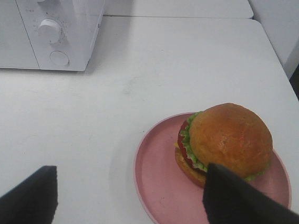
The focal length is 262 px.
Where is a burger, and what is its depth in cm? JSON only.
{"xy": [225, 139], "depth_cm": 31.0}
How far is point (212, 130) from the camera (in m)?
0.320
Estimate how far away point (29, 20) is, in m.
0.447
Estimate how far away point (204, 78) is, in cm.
53.2
